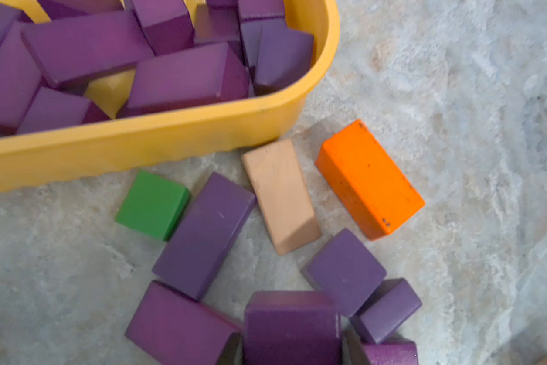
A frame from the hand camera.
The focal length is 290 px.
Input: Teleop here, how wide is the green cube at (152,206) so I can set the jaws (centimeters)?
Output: The estimated width of the green cube at (152,206) is 3.1 centimeters.
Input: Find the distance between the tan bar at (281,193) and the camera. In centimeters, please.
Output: The camera sees the tan bar at (281,193) at a depth of 17.0 centimeters.
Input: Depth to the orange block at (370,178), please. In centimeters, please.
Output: The orange block at (370,178) has a depth from the camera of 16.2 centimeters.
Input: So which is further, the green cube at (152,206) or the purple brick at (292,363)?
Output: Of the green cube at (152,206) and the purple brick at (292,363), the more remote from the camera is the green cube.
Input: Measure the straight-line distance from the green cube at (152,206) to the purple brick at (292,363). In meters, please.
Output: The distance separating the green cube at (152,206) and the purple brick at (292,363) is roughly 0.114 meters.
